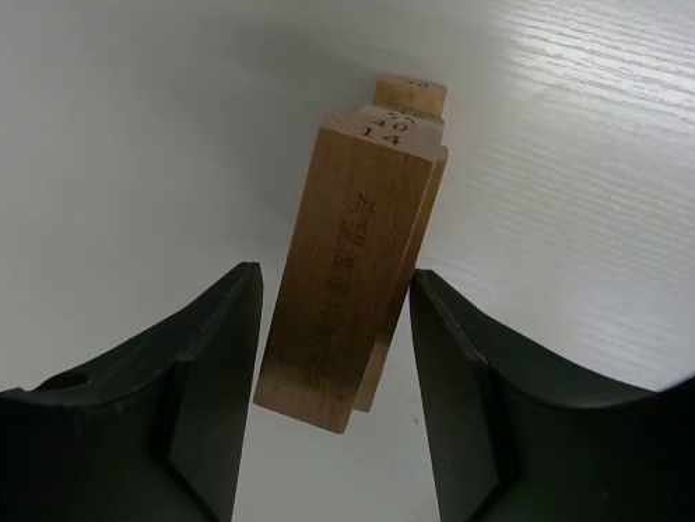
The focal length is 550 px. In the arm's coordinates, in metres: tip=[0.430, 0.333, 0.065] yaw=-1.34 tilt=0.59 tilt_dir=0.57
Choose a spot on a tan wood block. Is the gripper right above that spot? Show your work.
Tan wood block: at (369, 168)
Going straight down, the gripper lands at: (331, 277)
Offset right in the picture ≈ 0.014 m
Offset up in the picture ≈ 0.037 m
Picture right, in the arm's axes = (cos(yaw), sin(yaw)) = (cos(-1.34), sin(-1.34)) = (0.229, -0.973)
Picture up, in the arm's axes = (-sin(yaw), cos(yaw)) = (0.973, 0.229)
Move = offset right × picture right + offset up × picture up = 0.014 × (0.229, -0.973) + 0.037 × (0.973, 0.229) = (0.039, -0.005) m
Target = tip + move = (0.430, 0.333) + (0.039, -0.005) = (0.469, 0.328) m
Length of the move = √(0.039² + (-0.005)²) = 0.039 m
Lined up (within 0.02 m)? 0.039 ≥ 0.02, so no
